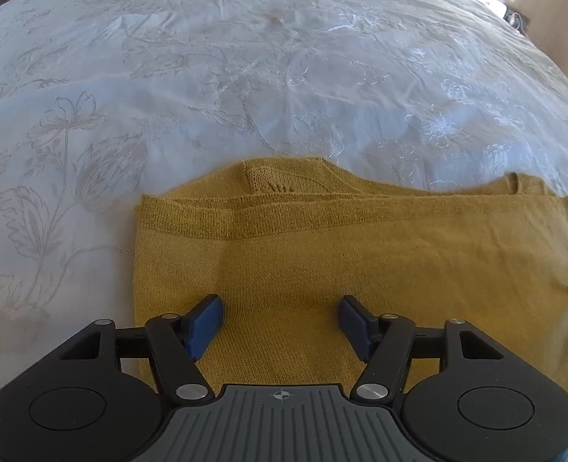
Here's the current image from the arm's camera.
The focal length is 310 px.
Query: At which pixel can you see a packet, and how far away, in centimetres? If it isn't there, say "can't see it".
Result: can't see it
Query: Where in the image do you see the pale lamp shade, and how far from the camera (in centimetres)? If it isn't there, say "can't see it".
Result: can't see it
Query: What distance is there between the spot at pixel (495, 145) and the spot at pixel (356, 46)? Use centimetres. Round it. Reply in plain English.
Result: Just about 19 centimeters.
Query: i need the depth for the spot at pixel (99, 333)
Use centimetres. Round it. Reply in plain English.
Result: 8 centimeters from the camera.
